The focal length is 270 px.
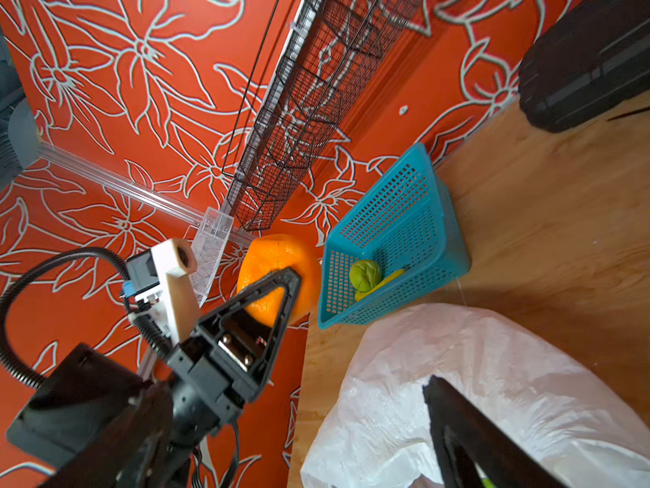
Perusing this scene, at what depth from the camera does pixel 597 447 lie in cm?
18.7

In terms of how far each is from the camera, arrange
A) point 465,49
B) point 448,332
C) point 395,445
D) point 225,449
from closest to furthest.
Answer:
point 395,445 → point 448,332 → point 465,49 → point 225,449

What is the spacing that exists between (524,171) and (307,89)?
40.7 cm

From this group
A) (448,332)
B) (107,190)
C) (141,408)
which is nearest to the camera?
(141,408)

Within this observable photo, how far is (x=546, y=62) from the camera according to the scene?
15.64 inches

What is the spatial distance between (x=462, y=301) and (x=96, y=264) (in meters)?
0.880

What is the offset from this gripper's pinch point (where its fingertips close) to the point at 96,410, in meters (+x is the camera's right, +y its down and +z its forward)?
(-0.160, 0.068, 0.095)

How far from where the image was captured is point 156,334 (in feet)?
0.699

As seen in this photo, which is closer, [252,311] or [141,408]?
[141,408]

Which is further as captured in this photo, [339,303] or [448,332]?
[339,303]

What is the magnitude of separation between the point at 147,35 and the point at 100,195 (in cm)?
50.6

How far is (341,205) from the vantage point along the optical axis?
2.675 ft

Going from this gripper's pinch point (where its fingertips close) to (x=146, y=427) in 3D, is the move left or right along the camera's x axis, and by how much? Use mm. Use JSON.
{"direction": "left", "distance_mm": 42}

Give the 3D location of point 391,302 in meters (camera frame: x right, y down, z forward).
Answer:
(0.122, 0.103, 0.535)

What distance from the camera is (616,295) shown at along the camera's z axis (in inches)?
12.14

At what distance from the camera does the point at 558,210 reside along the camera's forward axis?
1.260 feet

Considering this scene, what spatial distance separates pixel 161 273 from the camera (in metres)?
0.214

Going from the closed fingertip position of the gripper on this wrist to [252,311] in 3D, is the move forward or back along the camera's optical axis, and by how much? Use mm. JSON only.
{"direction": "forward", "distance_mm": 122}

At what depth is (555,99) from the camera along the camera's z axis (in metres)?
0.373

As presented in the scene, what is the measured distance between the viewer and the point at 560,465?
0.638 ft

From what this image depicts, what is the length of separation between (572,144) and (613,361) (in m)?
0.261

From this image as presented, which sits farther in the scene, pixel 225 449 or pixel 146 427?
pixel 225 449

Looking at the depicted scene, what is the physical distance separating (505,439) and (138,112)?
0.830m

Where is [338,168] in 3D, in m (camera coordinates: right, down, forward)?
(0.031, -0.185, 0.715)

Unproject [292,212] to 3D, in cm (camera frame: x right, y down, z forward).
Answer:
(-11.0, -9.4, 86.6)

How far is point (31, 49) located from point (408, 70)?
2.633 ft

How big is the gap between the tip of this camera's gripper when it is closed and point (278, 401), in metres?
0.820
